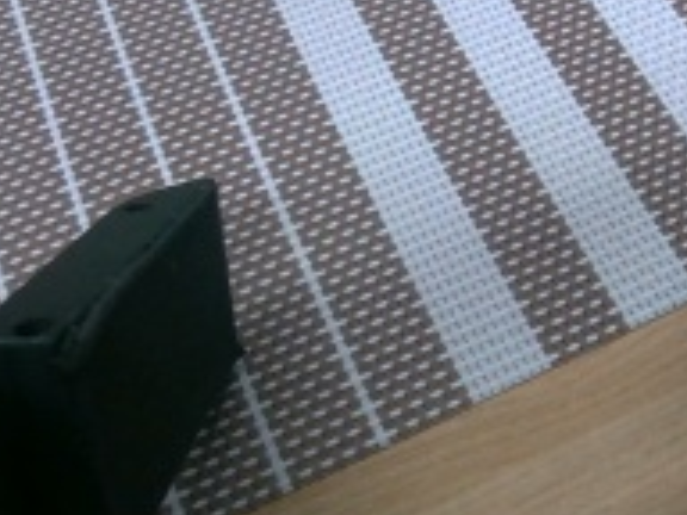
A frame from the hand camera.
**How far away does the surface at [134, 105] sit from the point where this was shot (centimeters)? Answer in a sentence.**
From where the picture was taken, the surface at [134, 105] is about 12.3 centimeters away.

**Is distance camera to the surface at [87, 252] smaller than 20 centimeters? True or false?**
true

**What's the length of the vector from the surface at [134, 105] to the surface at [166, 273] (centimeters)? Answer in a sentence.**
Measured in 3D, the distance from the surface at [134, 105] to the surface at [166, 273] is 5.3 centimeters.

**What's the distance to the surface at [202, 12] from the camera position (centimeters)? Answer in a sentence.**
The surface at [202, 12] is at a depth of 12.9 centimeters.

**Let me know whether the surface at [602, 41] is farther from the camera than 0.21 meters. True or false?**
false

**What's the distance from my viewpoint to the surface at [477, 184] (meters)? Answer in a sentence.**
From where the picture was taken, the surface at [477, 184] is about 0.109 meters away.

